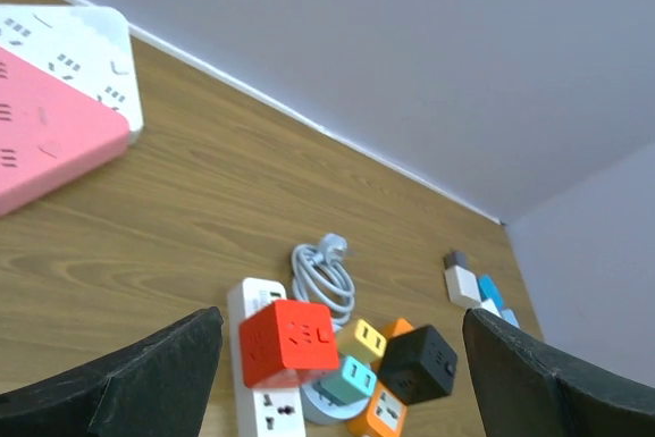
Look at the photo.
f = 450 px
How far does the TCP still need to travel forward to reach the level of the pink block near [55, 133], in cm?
21.7
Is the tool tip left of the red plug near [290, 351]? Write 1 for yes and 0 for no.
0
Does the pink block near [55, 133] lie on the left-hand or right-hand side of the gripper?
left
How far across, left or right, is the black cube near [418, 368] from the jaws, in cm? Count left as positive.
-6.5
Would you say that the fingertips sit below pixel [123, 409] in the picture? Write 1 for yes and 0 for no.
0
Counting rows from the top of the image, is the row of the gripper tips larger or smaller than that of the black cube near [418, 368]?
smaller
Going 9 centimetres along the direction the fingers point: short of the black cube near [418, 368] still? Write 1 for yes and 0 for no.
1
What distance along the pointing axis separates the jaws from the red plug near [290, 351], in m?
0.087
